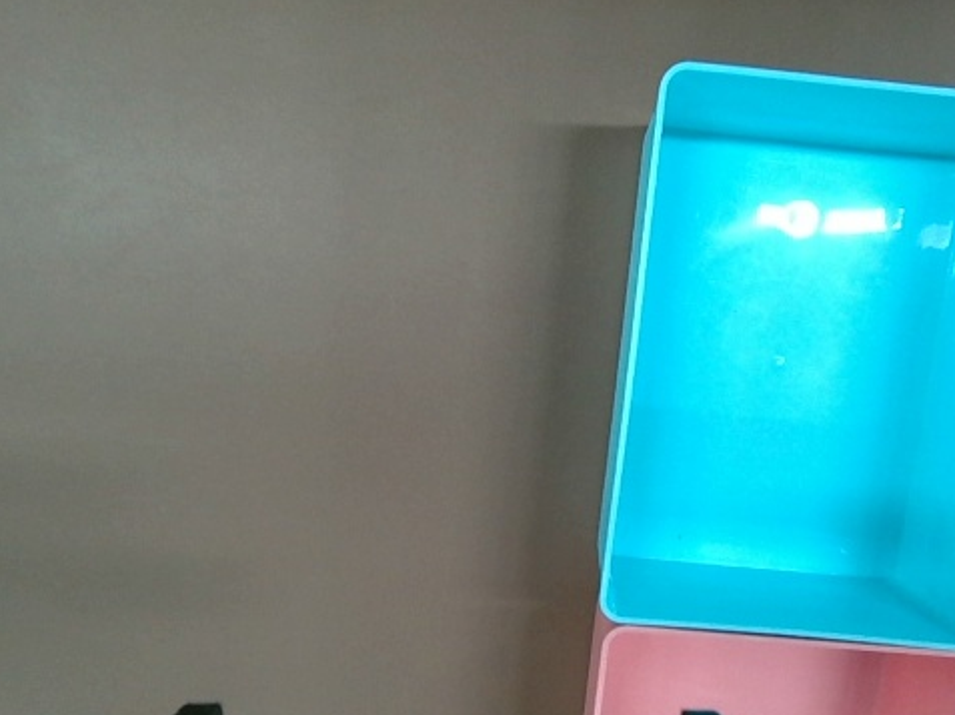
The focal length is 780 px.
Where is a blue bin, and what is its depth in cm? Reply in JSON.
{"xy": [853, 241], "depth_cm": 52.9}
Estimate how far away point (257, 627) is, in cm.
57.7
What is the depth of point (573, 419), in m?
0.55
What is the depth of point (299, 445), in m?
0.55
